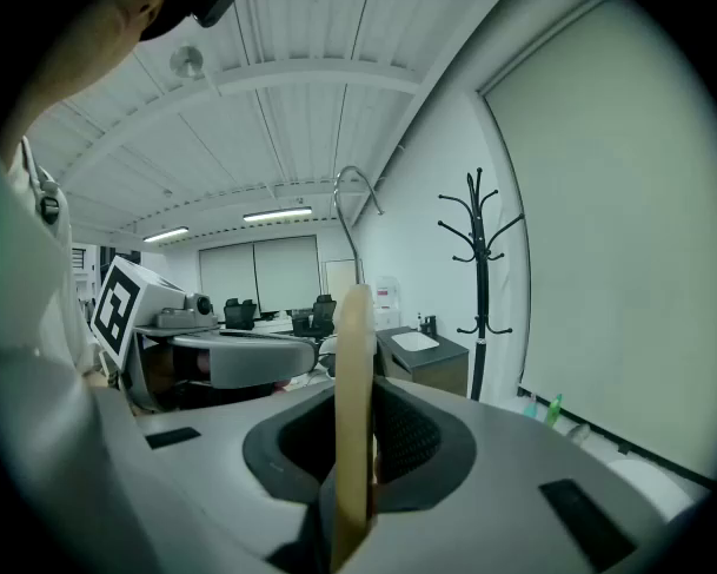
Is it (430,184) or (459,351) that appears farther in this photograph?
(430,184)

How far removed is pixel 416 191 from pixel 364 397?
6.169 ft

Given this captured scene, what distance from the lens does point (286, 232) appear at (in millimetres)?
3896

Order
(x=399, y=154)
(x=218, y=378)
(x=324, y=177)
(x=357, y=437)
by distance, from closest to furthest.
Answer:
(x=357, y=437), (x=218, y=378), (x=399, y=154), (x=324, y=177)

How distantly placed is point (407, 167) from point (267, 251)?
11.552ft

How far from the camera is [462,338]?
3.808 ft

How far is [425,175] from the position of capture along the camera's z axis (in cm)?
137.2

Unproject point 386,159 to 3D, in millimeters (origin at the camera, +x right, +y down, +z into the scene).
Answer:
(331, -1511, 1840)

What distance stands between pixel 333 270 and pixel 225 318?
2.674 m

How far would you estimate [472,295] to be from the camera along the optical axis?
1047 millimetres

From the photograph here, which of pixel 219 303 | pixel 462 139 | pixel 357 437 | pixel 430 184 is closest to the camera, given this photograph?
pixel 357 437

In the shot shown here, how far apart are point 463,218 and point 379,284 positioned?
1391 mm

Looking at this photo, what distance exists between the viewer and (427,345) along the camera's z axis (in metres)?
1.267

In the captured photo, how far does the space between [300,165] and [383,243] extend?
1.606 metres

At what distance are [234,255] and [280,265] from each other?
1.171 metres

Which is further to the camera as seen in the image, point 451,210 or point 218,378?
point 451,210

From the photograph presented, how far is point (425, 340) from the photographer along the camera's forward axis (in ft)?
4.534

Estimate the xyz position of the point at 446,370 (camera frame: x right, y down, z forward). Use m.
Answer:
(0.586, 0.556, 1.044)

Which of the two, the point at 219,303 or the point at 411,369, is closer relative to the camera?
the point at 411,369

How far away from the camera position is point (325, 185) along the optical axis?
2.595 m

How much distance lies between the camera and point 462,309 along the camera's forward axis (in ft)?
3.776

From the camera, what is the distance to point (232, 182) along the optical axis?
6.777ft

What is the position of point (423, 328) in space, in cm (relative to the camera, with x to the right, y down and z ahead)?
(58.1, 37.0, 151.9)
